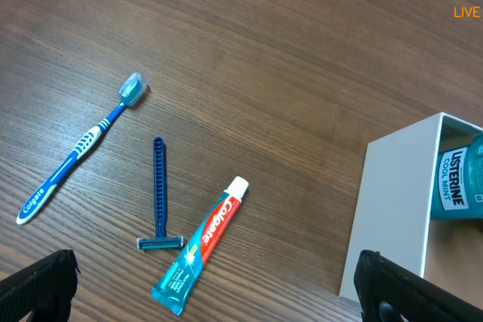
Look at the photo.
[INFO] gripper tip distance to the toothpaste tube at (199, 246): 19.3 centimeters
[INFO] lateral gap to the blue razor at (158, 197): Left 5.9 centimeters
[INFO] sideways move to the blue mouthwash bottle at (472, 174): Right 21.7 centimeters
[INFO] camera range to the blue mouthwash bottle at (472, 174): 24.4 centimeters
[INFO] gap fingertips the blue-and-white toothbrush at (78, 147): 24.1 centimeters
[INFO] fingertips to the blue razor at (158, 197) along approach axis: 17.8 centimeters
